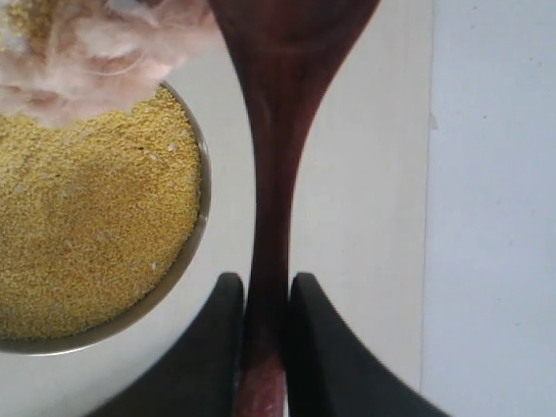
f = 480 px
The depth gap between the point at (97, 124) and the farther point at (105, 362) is 9.7 centimeters.
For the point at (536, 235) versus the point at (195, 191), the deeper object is the point at (536, 235).
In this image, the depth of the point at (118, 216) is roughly 26.4 centimeters.
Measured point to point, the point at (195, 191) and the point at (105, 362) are 14.6 centimeters apart.
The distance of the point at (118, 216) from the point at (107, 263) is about 2.6 centimeters.
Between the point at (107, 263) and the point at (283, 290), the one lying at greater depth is the point at (107, 263).
